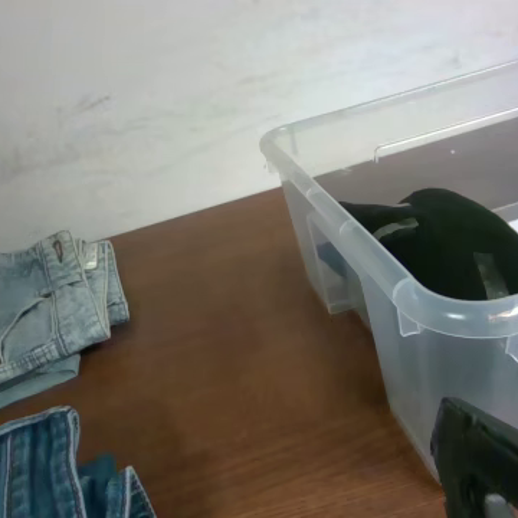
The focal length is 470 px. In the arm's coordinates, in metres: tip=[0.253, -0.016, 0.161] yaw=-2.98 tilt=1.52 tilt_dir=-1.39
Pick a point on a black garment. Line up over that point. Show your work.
Black garment: pixel (459, 249)
Going straight down, the gripper lands: below the picture
Offset right in the picture ≈ 0.143 m
Offset up in the picture ≈ 0.205 m
Picture right, in the arm's axes = (cos(yaw), sin(yaw)) = (cos(-2.98), sin(-2.98)) = (-0.987, -0.161)
Picture up, in the arm's axes = (-sin(yaw), cos(yaw)) = (0.161, -0.987)
Move = offset right · picture right + offset up · picture up = 0.143 · (-0.987, -0.161) + 0.205 · (0.161, -0.987) = (-0.108, -0.225) m
Target = tip + move = (0.253, -0.016) + (-0.108, -0.225) = (0.145, -0.241) m
Length of the move = √((-0.108)² + (-0.225)²) = 0.250 m
Already lined up (within 0.02 m)? 0.250 ≥ 0.02, so no
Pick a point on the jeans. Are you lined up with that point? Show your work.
Jeans: pixel (30, 302)
Going straight down, the gripper lands: below the picture
Offset right in the picture ≈ -0.224 m
Offset up in the picture ≈ 0.324 m
Picture right, in the arm's axes = (cos(yaw), sin(yaw)) = (cos(-2.98), sin(-2.98)) = (-0.987, -0.161)
Picture up, in the arm's axes = (-sin(yaw), cos(yaw)) = (0.161, -0.987)
Move = offset right · picture right + offset up · picture up = -0.224 · (-0.987, -0.161) + 0.324 · (0.161, -0.987) = (0.273, -0.284) m
Target = tip + move = (0.253, -0.016) + (0.273, -0.284) = (0.526, -0.300) m
Length of the move = √(0.273² + (-0.284)²) = 0.394 m
Lined up (within 0.02 m)? 0.394 ≥ 0.02, so no
